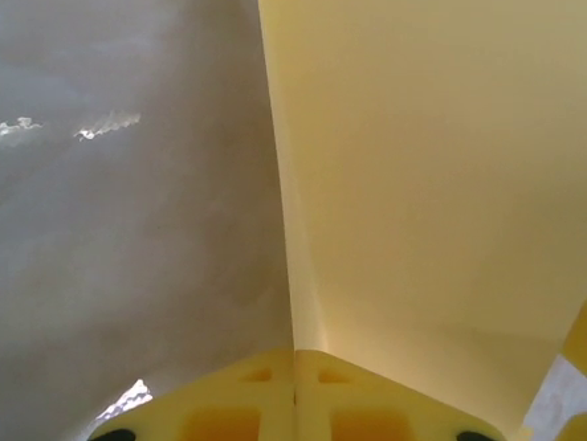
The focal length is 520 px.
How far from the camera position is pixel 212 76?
0.100 m

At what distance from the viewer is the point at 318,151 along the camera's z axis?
11.1cm

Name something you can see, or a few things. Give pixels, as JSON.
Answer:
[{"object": "paper plane", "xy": [461, 155]}]

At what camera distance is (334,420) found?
0.072 meters

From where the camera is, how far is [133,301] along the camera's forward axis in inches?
3.82

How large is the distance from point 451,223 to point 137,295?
0.068 m

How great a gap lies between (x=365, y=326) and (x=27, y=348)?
6.9cm

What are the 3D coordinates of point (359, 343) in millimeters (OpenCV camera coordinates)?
(15, 28, 122)

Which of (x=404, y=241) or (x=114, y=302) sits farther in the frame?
(x=404, y=241)

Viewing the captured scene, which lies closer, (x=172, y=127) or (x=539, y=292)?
(x=172, y=127)

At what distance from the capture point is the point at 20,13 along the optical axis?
0.078 metres

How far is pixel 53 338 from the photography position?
3.51 inches

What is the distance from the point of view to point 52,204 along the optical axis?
85 mm

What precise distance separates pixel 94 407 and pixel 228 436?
34 mm

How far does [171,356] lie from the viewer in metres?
0.104

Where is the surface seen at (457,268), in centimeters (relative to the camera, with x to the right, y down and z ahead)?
(3.7, 1.1, 11.8)
